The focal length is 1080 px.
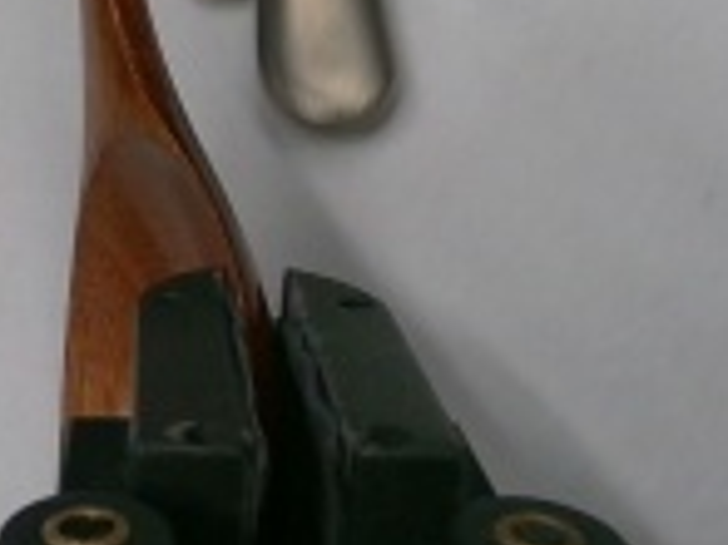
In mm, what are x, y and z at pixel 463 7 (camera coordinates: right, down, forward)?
(13, -36, 154)

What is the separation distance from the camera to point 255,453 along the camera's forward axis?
73mm

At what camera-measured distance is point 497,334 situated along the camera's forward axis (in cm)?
13.2

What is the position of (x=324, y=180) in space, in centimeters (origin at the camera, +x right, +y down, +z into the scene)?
(-0.6, -1.2, 14.3)

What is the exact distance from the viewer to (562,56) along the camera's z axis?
0.15 m

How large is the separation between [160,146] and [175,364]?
1.86 inches

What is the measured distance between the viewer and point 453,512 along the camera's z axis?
7.4 cm

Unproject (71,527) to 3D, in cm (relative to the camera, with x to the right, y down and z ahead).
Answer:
(-1.9, 1.6, 6.6)

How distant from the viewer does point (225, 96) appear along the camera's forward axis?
15.1 cm

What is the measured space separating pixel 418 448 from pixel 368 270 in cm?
6.4

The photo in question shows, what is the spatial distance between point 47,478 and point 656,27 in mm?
97

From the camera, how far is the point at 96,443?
0.08 m

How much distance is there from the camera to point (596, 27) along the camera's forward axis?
0.15m

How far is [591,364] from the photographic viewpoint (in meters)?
0.13

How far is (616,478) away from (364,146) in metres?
0.05

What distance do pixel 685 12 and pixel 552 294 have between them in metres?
0.04

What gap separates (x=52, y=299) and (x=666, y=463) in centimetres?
7.6

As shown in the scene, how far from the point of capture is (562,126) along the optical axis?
144 mm
